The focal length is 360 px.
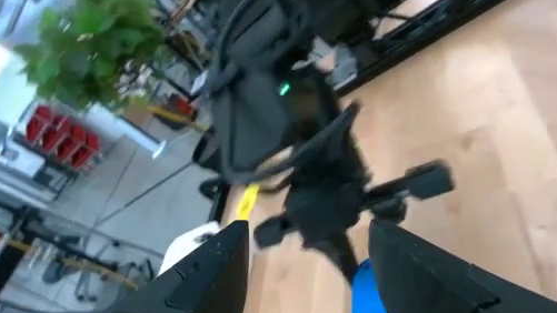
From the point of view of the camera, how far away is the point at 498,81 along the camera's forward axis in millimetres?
417

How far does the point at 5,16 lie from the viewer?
443.2cm

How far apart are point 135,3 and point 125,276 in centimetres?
290.5

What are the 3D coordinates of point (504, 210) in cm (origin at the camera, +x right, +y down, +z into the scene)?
(20.7, 4.9, 32.3)

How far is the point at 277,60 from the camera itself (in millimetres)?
267

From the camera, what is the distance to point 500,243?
307 millimetres

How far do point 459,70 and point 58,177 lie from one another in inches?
211.87

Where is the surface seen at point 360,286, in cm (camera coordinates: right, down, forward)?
(7.1, 11.3, 30.5)

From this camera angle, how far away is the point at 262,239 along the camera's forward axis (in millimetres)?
326

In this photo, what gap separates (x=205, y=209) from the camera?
294.2cm

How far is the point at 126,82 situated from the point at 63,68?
9.4 centimetres

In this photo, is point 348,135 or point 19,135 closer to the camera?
point 348,135

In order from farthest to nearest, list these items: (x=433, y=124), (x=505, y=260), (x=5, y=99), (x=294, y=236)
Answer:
(x=5, y=99) → (x=294, y=236) → (x=433, y=124) → (x=505, y=260)

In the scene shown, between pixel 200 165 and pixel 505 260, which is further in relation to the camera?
pixel 200 165

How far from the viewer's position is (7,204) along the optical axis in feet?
7.80

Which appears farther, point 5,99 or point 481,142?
point 5,99

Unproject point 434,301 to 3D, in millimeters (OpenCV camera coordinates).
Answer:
(31, 29, 70)

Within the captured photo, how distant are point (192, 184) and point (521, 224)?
3.31 m

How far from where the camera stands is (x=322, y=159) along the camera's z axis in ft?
0.91

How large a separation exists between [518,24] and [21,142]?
213.70 inches

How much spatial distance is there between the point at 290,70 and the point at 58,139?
5369 millimetres

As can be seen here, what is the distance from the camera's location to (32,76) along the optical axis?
517mm

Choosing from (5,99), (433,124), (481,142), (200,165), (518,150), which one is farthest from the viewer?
(5,99)
